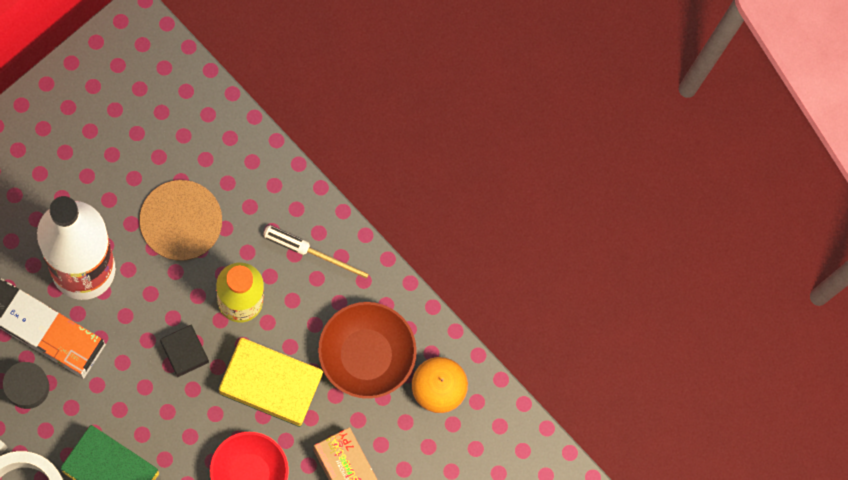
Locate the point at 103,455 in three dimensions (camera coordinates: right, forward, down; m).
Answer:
(-0.371, 2.658, 0.249)

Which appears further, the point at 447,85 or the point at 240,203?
the point at 447,85

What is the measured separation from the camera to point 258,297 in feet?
8.72

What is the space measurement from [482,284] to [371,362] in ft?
2.49

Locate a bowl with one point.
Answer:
(367, 350)

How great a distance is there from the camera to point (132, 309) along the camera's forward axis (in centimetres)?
273.4

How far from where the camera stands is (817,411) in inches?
136.72

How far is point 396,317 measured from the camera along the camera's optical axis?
2.73m

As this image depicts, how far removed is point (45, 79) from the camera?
2.79 metres

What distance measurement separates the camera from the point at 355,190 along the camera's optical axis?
3495mm

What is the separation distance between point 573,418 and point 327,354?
0.81 m

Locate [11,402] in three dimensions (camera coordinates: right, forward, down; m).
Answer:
(-0.484, 2.697, 0.191)

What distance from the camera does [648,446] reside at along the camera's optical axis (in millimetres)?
3442

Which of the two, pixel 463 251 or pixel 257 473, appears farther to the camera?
pixel 463 251

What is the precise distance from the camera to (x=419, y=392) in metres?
2.69

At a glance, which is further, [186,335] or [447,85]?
[447,85]

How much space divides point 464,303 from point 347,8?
1.630ft

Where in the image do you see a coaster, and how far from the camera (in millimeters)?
(181, 220), 2759 millimeters

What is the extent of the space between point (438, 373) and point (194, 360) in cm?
28.8
